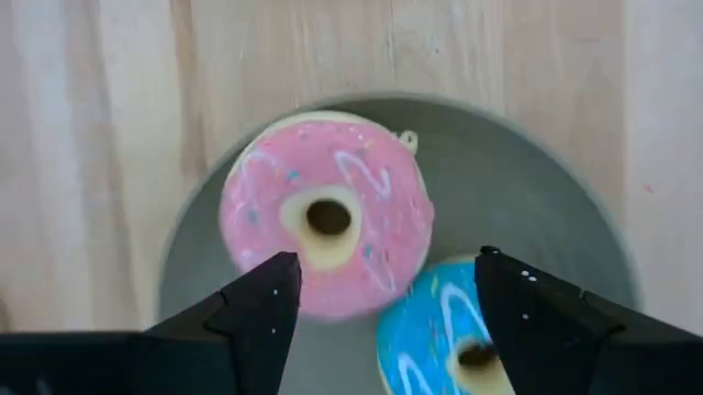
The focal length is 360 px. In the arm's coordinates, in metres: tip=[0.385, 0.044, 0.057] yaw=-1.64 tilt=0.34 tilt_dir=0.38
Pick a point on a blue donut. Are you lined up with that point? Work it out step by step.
Blue donut: at (444, 336)
Going straight down, the gripper lands at: (390, 249)
Offset right in the image: about 0.020 m
Offset up in the image: about -0.034 m
Image right, in the arm's axes = (cos(yaw), sin(yaw)) = (cos(-1.64), sin(-1.64)) = (-0.069, -0.998)
Image up, in the arm's axes = (-sin(yaw), cos(yaw)) = (0.998, -0.069)
Move = offset right * image right + offset up * image up = 0.020 * (-0.069, -0.998) + (-0.034) * (0.998, -0.069) = (-0.035, -0.018) m
New position = tip + move = (0.385, 0.044) + (-0.035, -0.018) = (0.350, 0.026) m
Length of the move = sqrt((-0.035)^2 + (-0.018)^2) = 0.039 m
Lined up (within 0.02 m)? 0.039 >= 0.02, so no
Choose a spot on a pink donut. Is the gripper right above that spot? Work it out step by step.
Pink donut: at (326, 215)
Going straight down, the gripper lands at: (390, 249)
Offset right in the image: about -0.024 m
Offset up in the image: about 0.010 m
Image right, in the arm's axes = (cos(yaw), sin(yaw)) = (cos(-1.64), sin(-1.64)) = (-0.069, -0.998)
Image up, in the arm's axes = (-sin(yaw), cos(yaw)) = (0.998, -0.069)
Move = offset right * image right + offset up * image up = -0.024 * (-0.069, -0.998) + 0.010 * (0.998, -0.069) = (0.012, 0.023) m
New position = tip + move = (0.385, 0.044) + (0.012, 0.023) = (0.397, 0.067) m
Length of the move = sqrt(0.012^2 + 0.023^2) = 0.026 m
Lined up (within 0.02 m)? 0.026 >= 0.02, so no
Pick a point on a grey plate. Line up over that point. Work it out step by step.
Grey plate: at (548, 209)
Going straight down, the gripper lands at: (390, 249)
Offset right in the image: about 0.065 m
Offset up in the image: about 0.013 m
Image right, in the arm's axes = (cos(yaw), sin(yaw)) = (cos(-1.64), sin(-1.64)) = (-0.069, -0.998)
Image up, in the arm's axes = (-sin(yaw), cos(yaw)) = (0.998, -0.069)
Move = offset right * image right + offset up * image up = 0.065 * (-0.069, -0.998) + 0.013 * (0.998, -0.069) = (0.008, -0.066) m
New position = tip + move = (0.385, 0.044) + (0.008, -0.066) = (0.393, -0.022) m
Length of the move = sqrt(0.008^2 + (-0.066)^2) = 0.066 m
Lined up before moving (within 0.02 m)? 0.066 >= 0.02, so no
